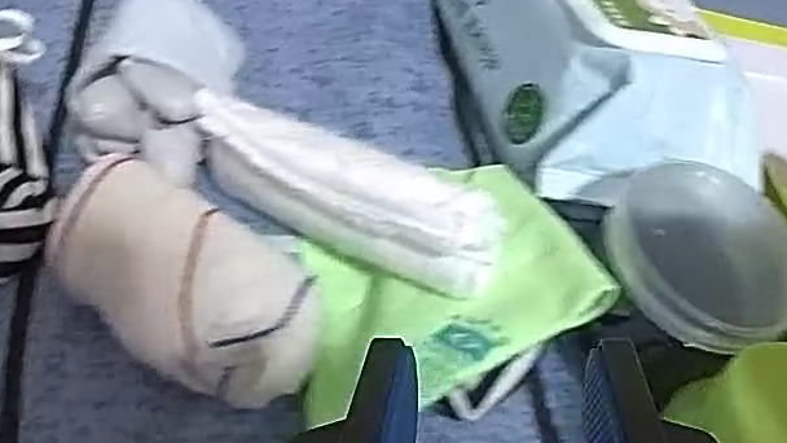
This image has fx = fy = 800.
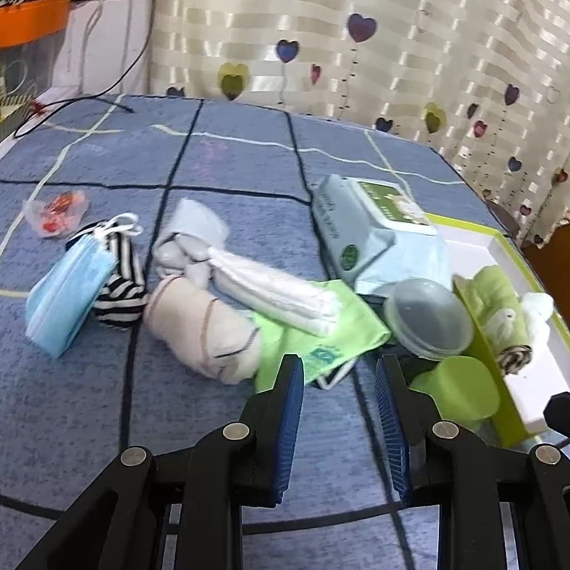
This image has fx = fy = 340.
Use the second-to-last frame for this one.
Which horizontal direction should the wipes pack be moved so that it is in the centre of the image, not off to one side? left
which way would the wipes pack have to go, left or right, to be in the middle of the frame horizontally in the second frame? left
